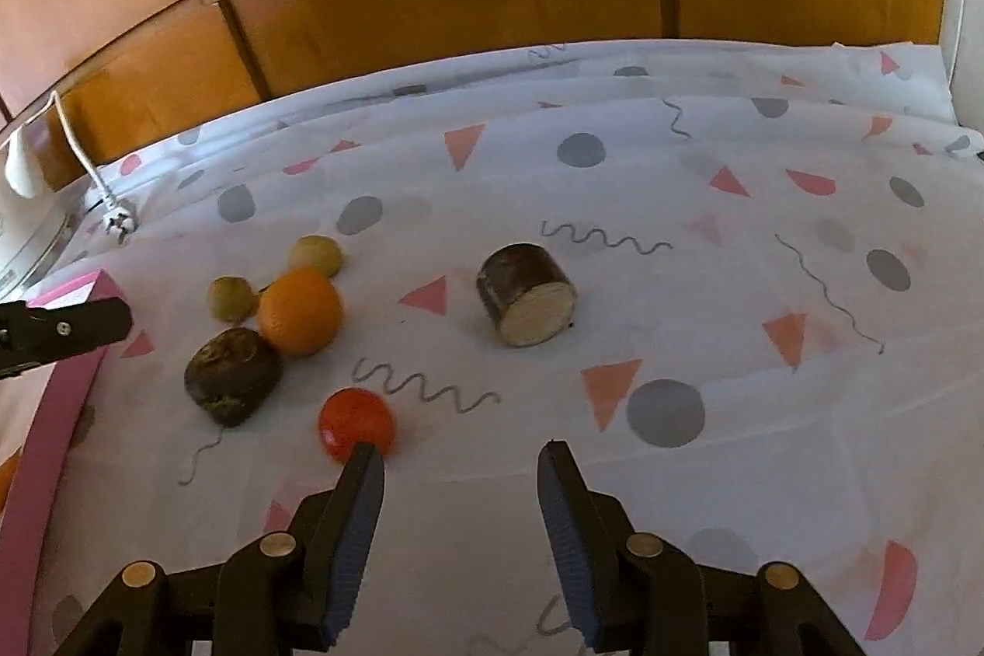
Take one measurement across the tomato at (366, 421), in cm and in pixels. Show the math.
True span ~ 2.9 cm
Opposite edges: (317, 430), (395, 417)
Span in the image = sqrt((395 - 317)**2 + (430 - 417)**2) = 79 px
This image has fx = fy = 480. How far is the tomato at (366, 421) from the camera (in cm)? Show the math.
Depth = focal length * true span / span in the image = 480 * 2.9 / 79 = 17.6 cm
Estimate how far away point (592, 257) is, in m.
0.220
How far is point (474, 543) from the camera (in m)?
0.145
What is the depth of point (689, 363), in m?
0.173
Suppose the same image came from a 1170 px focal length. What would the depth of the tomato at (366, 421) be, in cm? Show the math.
Depth = focal length * true span / span in the image = 1170 * 2.9 / 79 = 42.9 cm
